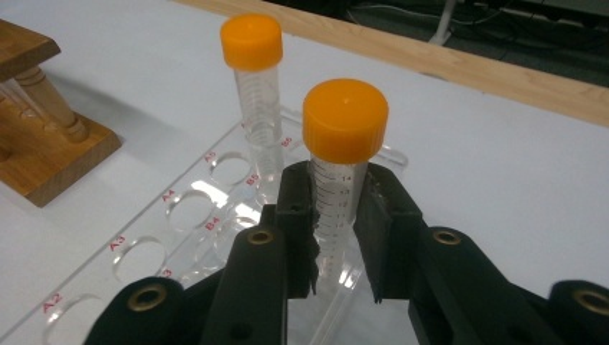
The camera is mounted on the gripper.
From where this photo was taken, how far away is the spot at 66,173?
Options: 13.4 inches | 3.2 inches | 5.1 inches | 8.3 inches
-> 8.3 inches
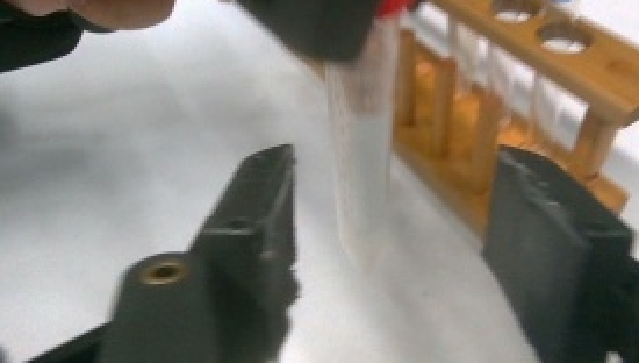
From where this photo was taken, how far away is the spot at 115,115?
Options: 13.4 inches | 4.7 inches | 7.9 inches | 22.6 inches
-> 13.4 inches
